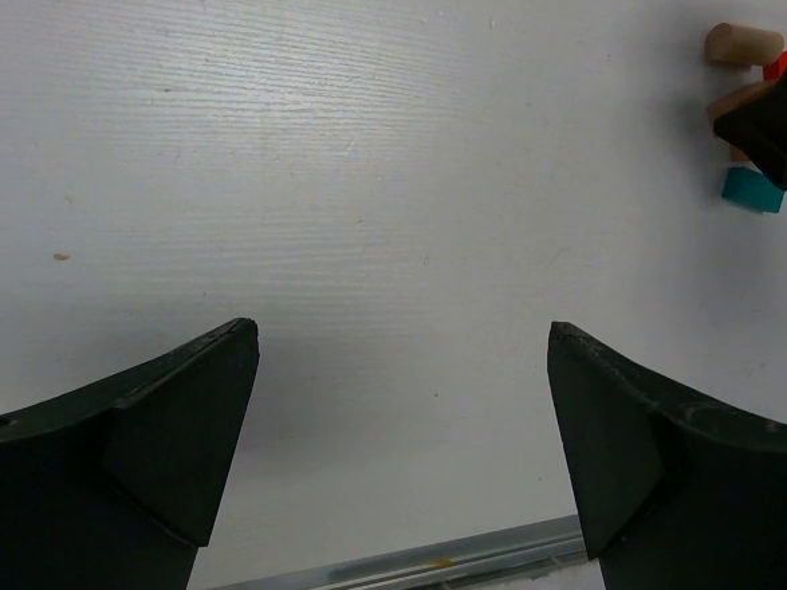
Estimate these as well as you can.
Lateral alignment with the tan cylinder at (x=744, y=44): which direction should the gripper move? Answer: right
Does a 4in forward stroke of the gripper carry the fingertips past the teal wedge at (x=751, y=191)? Reply YES or NO. Answer: NO
is the teal wedge at (x=751, y=191) on the left or right of the robot's hand in this shot? Answer: right
The teal wedge at (x=751, y=191) doesn't move. Which direction in the frame, up or down, does the tan cylinder at (x=744, y=44) have to travel to reach it? Answer: down
